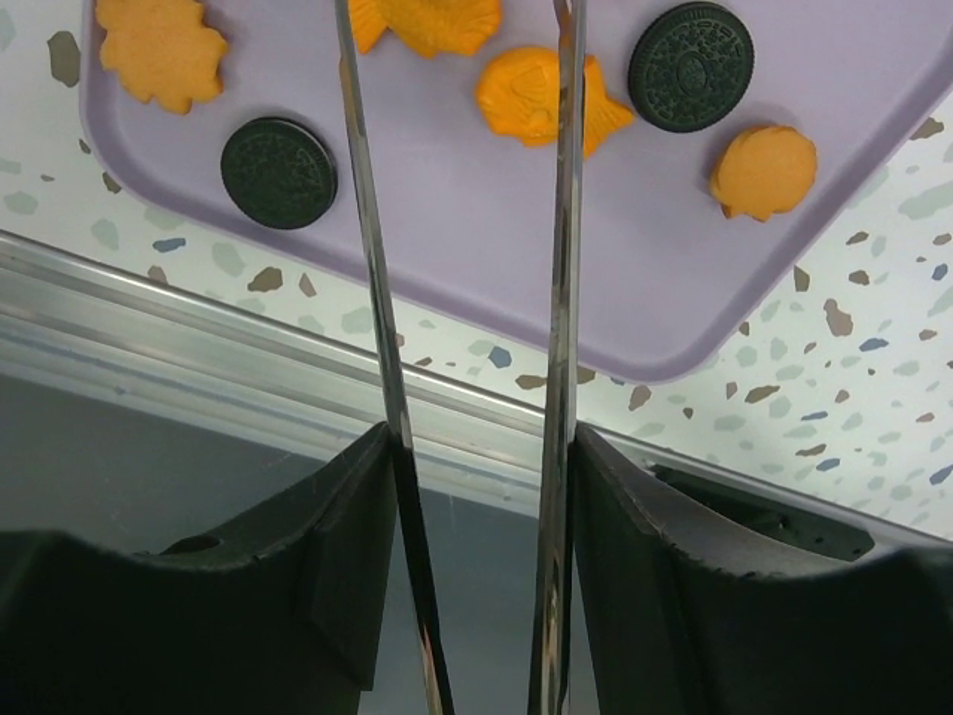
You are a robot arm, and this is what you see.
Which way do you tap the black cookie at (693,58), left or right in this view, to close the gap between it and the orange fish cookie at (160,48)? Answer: left
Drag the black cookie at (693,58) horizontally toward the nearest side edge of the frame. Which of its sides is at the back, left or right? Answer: left
